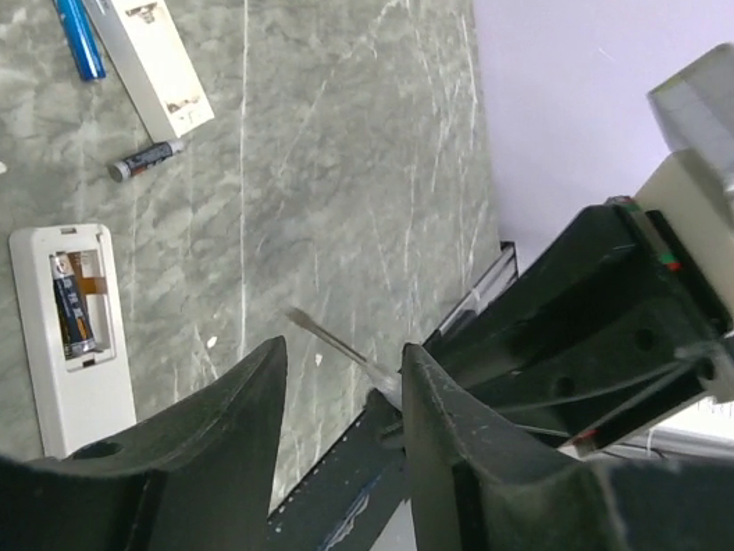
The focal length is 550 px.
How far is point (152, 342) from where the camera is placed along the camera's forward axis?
286 mm

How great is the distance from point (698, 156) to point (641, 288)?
0.054 metres

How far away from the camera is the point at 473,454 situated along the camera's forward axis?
0.244ft

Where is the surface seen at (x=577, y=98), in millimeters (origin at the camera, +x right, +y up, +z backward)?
(262, 220, -679)

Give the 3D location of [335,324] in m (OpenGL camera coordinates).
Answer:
(-0.024, -0.039, -0.427)

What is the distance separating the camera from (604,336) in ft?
0.596

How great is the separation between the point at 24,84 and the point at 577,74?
0.618 meters

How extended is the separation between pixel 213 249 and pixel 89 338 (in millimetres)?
101

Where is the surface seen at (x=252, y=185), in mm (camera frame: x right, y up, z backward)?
(-73, 57, -348)

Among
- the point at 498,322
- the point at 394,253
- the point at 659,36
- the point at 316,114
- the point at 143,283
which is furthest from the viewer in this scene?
the point at 659,36

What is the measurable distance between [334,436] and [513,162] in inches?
19.11

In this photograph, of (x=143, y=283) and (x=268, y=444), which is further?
(x=143, y=283)

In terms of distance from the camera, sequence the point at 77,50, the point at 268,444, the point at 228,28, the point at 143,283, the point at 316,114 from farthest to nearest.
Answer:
the point at 316,114
the point at 228,28
the point at 143,283
the point at 77,50
the point at 268,444

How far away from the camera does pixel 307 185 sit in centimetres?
39.5

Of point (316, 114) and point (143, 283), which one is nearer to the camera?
point (143, 283)

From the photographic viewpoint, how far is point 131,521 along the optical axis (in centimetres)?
5.1

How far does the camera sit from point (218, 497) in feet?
0.265

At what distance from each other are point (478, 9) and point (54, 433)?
675 mm

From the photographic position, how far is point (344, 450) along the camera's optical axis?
0.436m

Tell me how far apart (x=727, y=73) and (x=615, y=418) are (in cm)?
13.4

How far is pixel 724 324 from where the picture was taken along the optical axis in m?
0.170

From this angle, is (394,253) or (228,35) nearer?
(228,35)

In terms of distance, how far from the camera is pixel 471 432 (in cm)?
8.5
